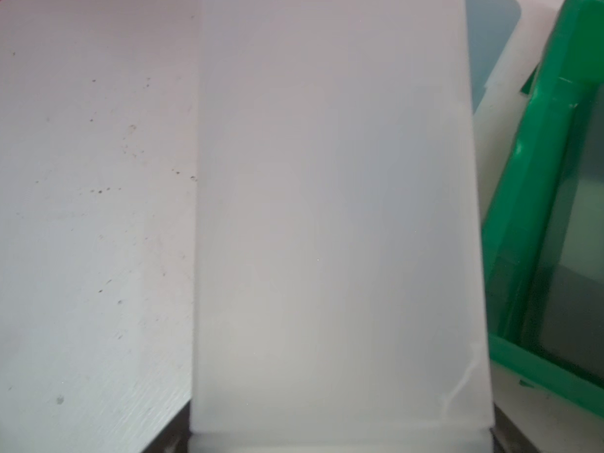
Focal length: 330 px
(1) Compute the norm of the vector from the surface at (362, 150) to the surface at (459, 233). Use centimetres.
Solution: 3.4 centimetres
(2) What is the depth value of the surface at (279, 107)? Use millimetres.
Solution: 94 millimetres
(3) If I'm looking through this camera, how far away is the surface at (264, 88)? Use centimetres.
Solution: 9.5 centimetres
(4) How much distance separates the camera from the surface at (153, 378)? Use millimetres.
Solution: 223 millimetres
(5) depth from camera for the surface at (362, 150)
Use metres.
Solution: 0.090 metres
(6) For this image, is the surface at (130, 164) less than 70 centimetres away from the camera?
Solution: yes
